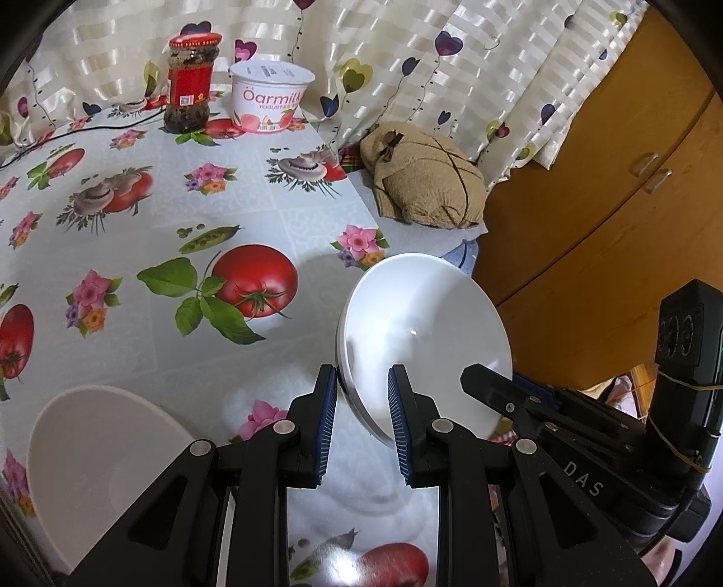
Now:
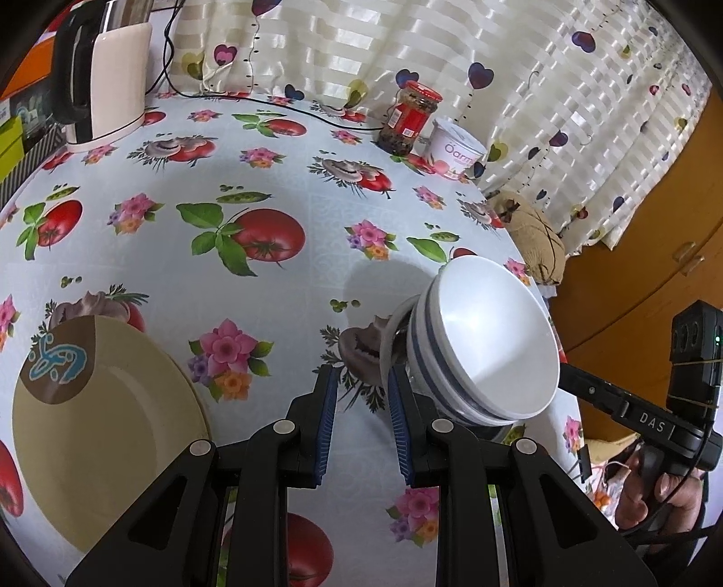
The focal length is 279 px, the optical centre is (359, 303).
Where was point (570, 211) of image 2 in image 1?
[486, 131]
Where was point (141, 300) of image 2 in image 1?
out of view
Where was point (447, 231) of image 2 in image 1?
[217, 227]
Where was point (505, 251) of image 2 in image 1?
[343, 217]
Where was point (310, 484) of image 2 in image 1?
on the gripper
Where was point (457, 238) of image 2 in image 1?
[233, 232]
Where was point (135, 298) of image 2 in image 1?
out of view
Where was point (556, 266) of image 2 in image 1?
[471, 202]
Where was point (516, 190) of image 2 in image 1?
[406, 118]
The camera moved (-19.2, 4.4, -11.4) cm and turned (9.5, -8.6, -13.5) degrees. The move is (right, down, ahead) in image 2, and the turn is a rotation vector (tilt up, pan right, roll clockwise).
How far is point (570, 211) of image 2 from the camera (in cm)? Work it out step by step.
Same point in image 1: (486, 131)
Lens distortion: too large to triangulate
Estimated depth: about 69.5 cm
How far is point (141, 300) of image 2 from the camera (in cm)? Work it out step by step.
Same point in image 1: out of view, so can't triangulate
Estimated depth: about 15.8 cm
